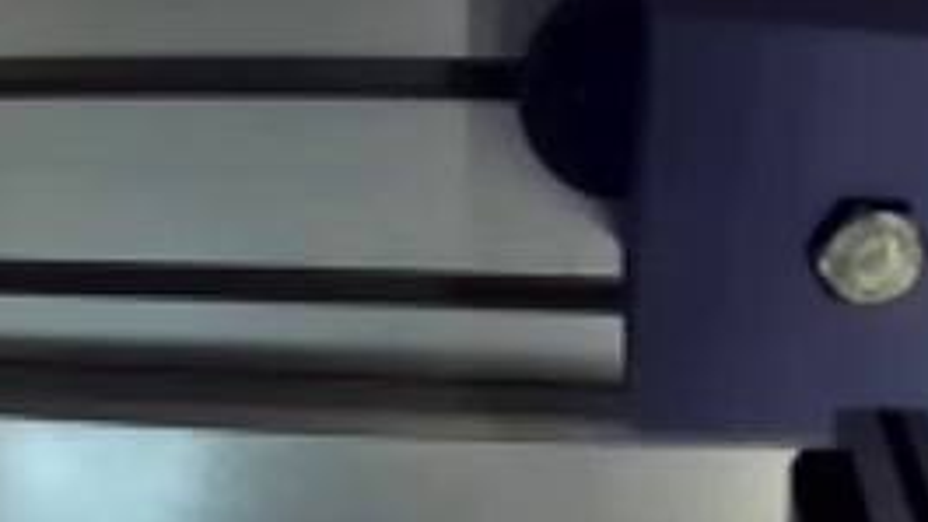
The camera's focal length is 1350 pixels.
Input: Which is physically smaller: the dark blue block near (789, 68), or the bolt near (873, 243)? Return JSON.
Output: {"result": "bolt"}
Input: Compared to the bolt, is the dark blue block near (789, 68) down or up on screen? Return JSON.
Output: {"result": "up"}
